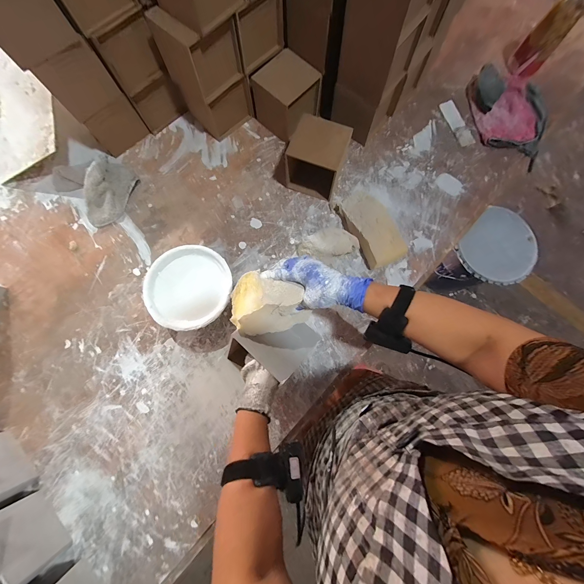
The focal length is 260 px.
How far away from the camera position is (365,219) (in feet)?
1.845

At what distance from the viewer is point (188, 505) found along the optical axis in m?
0.493

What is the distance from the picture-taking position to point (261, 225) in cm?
62.0

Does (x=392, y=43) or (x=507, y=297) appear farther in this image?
(x=507, y=297)

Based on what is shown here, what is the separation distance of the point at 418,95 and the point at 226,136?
20.40 inches

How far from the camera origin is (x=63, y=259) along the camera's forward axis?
0.603 m

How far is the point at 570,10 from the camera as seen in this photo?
57.7cm

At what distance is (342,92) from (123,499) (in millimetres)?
945

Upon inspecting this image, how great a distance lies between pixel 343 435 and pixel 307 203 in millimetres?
494

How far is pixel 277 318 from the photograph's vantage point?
1.384 feet

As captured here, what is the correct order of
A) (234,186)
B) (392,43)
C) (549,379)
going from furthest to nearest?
(234,186)
(392,43)
(549,379)

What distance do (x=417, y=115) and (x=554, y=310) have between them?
3.761 ft

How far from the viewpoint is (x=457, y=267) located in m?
1.001

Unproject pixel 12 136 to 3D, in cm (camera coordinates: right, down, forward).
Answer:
(-66.8, -37.2, 63.2)

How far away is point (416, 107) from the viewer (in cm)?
68.8

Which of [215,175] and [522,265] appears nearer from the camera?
[215,175]

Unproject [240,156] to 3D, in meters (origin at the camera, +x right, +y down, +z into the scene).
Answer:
(-0.129, -0.342, 0.664)

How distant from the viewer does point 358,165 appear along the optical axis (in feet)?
2.132

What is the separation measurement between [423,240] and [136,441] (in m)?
0.738

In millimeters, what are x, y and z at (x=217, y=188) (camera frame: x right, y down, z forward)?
(-180, -251, 641)

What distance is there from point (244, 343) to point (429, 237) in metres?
0.479

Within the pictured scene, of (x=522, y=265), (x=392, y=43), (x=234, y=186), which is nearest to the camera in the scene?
(x=392, y=43)

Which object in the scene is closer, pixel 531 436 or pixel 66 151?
pixel 531 436
